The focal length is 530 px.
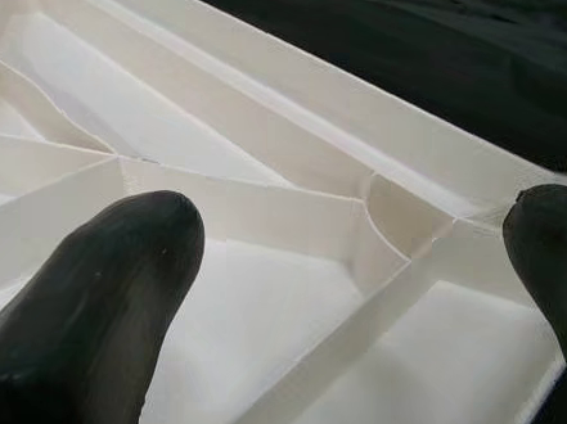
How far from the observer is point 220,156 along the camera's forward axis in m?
0.26

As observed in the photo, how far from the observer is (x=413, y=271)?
0.17 m

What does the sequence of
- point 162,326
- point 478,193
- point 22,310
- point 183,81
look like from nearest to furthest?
point 22,310
point 162,326
point 478,193
point 183,81

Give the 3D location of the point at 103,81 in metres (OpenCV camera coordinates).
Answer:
(-0.103, -0.075, 0.302)

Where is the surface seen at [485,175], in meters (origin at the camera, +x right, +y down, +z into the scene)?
(0.082, -0.015, 0.208)

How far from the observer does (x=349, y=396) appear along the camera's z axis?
157 mm

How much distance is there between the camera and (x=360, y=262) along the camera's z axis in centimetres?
19.4

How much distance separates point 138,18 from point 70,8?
4.3cm

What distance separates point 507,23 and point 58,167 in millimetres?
365

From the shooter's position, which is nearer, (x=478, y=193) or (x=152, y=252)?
(x=152, y=252)

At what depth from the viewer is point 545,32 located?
39.1cm

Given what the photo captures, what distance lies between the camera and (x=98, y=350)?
0.208 ft

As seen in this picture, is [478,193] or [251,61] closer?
[478,193]

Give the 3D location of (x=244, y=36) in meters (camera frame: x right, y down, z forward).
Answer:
(-0.021, -0.096, 0.281)

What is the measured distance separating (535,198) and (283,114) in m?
0.16

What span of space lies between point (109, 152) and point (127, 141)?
0.227 feet

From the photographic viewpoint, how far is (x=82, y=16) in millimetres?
327

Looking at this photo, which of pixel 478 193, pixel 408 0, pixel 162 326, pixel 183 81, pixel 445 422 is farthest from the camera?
pixel 408 0

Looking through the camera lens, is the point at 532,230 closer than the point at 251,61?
Yes

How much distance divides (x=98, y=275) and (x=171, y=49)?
247mm

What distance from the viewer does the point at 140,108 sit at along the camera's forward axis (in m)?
0.28

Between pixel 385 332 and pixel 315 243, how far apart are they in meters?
0.05

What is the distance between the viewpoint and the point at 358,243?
195mm
